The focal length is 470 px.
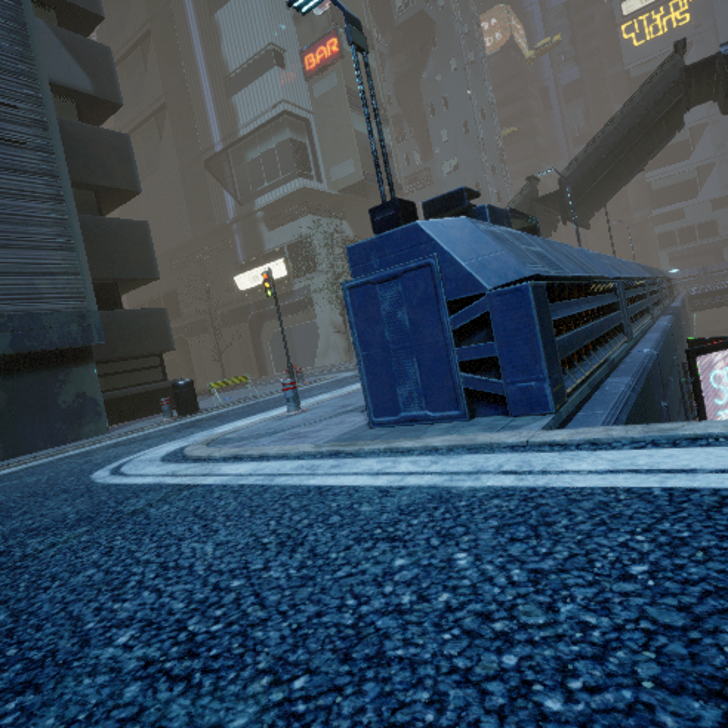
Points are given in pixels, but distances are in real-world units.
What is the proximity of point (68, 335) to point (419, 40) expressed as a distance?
48693mm

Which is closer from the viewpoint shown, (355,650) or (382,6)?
(355,650)

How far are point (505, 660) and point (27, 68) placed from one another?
14947 mm

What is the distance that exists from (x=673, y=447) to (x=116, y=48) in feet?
173

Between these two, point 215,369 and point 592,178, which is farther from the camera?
point 215,369

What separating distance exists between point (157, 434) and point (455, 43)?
160ft

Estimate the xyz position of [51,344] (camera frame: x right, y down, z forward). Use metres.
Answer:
(-6.98, -0.46, 10.77)

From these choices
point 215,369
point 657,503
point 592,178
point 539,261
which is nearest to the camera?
point 657,503

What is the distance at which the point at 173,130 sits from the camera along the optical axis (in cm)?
3812

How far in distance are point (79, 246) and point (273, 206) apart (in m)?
23.8

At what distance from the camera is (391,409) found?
5049 mm

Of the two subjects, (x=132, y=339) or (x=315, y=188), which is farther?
(x=315, y=188)

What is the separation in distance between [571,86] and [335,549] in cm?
9045

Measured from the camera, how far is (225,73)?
111 ft

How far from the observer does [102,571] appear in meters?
2.63

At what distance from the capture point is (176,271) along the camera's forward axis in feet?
137

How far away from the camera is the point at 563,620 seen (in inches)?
55.7

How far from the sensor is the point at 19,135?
10805 millimetres

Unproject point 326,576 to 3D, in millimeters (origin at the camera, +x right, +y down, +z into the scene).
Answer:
(-155, 892, 2021)

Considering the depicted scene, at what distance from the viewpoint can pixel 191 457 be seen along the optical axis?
19.2 ft

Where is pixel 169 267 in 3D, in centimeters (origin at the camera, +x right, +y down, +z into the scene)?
(-1679, -845, 4131)

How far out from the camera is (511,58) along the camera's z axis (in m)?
66.6

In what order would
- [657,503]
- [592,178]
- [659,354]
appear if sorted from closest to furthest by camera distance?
[657,503], [659,354], [592,178]
